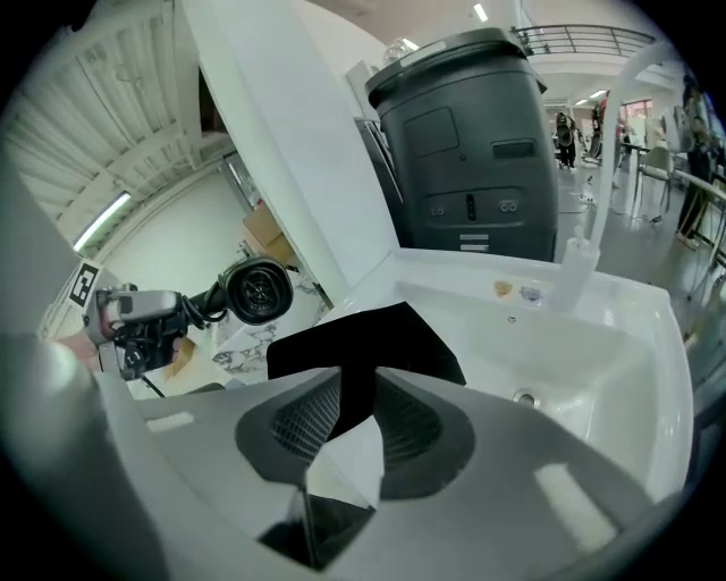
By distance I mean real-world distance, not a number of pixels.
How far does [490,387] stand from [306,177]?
537 millimetres

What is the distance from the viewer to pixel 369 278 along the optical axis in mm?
484

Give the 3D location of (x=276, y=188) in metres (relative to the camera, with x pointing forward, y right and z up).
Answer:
(0.400, -0.221, 0.259)

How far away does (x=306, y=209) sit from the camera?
36.3cm

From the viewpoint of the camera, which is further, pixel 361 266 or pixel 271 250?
pixel 271 250

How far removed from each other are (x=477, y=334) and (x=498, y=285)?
0.356ft

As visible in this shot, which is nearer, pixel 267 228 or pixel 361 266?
pixel 361 266

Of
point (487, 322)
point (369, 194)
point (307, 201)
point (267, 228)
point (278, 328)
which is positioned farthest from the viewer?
point (267, 228)

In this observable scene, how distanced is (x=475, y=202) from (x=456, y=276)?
11.75 inches

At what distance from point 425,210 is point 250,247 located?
1740 millimetres

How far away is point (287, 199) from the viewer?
395 millimetres

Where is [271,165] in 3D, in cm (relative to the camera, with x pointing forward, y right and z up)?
(33.8, -20.9, 29.0)

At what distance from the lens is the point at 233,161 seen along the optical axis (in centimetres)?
142.3

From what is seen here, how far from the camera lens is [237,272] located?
0.143 m

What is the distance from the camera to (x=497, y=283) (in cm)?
29.5

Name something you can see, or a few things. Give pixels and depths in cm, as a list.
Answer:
- black fabric bag [363, 336]: 33.6 cm
- black plastic hair dryer [259, 292]: 15.7 cm

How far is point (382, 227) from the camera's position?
50.4cm

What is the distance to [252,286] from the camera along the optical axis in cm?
15.2
